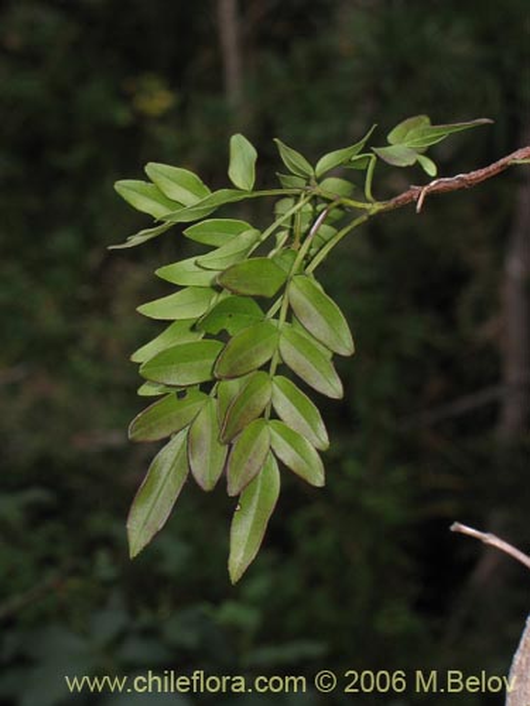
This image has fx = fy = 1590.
The camera depth at the green leaflet located at x=253, y=518 is 37 centimetres.
The estimated length of the green leaflet located at x=253, y=518 is 3 centimetres.
